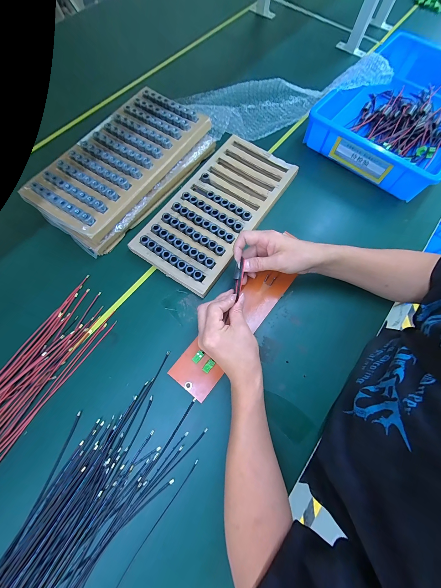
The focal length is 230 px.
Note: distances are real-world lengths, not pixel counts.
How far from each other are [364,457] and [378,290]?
265 mm

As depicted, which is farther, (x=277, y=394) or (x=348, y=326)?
(x=348, y=326)

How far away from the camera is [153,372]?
36.8 centimetres

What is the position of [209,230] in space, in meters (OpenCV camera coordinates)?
(-0.022, -0.121, 0.431)

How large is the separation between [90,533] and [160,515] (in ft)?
0.293

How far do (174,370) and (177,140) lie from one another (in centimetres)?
45.0

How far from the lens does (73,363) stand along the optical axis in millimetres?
370

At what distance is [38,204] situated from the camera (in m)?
0.400

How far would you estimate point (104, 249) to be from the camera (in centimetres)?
43.5

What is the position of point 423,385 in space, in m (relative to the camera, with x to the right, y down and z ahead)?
(0.199, 0.090, 0.220)

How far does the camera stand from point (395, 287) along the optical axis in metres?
0.373

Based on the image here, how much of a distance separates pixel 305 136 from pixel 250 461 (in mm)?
641

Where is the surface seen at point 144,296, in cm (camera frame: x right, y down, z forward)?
(-13.9, 0.5, 41.4)

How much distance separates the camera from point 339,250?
1.188ft

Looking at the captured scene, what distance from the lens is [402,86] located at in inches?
22.72

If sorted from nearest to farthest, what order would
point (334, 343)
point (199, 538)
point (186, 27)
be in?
point (199, 538) < point (334, 343) < point (186, 27)

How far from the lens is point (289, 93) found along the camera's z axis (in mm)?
581

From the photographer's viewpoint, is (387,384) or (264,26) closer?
(387,384)

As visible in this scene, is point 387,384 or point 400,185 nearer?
point 387,384

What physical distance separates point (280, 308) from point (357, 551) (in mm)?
293

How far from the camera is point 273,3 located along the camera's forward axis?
769mm

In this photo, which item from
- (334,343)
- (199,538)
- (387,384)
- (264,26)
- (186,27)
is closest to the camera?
(387,384)

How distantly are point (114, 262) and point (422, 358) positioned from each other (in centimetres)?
48.6
